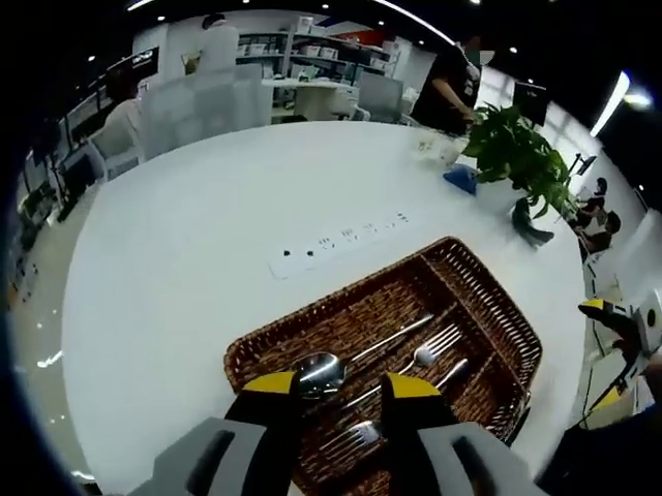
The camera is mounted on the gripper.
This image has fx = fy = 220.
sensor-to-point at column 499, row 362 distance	20.1 cm
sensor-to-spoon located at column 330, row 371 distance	18.3 cm
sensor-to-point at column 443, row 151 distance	59.6 cm
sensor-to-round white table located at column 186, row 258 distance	25.4 cm
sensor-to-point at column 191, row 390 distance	16.2 cm
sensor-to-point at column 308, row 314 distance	20.2 cm
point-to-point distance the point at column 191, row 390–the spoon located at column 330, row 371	15.3 cm
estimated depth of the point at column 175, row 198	32.2 cm
